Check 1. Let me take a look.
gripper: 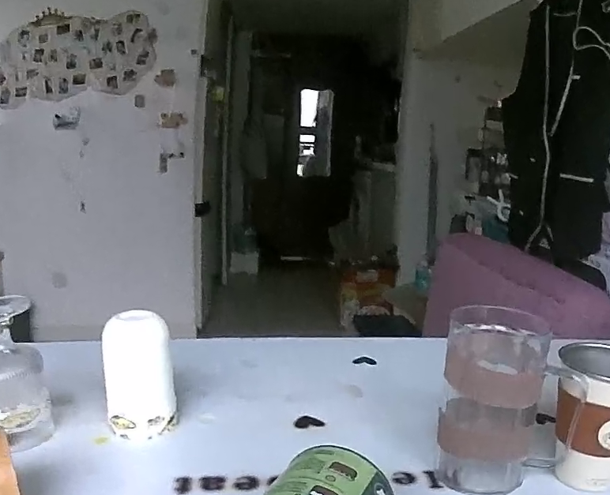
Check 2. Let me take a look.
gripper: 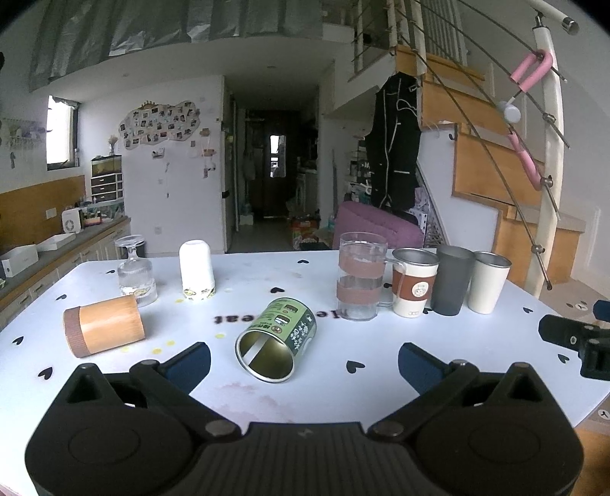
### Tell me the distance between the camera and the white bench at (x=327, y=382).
about 32.0 cm

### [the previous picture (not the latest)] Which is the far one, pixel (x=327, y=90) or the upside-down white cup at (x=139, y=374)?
pixel (x=327, y=90)

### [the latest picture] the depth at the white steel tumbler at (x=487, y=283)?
about 43.2 cm

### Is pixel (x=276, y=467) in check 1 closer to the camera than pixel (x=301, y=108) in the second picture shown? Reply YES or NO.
YES

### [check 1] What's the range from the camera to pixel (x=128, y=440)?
about 47.5 cm

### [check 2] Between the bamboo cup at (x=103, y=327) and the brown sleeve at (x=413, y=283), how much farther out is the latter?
about 11.0 cm

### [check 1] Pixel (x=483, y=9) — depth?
about 178.4 cm

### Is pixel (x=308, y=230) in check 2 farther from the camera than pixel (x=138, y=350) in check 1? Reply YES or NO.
YES

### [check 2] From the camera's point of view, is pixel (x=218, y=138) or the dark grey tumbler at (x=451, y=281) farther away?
pixel (x=218, y=138)

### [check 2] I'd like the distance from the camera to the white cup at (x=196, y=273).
about 48.3 cm

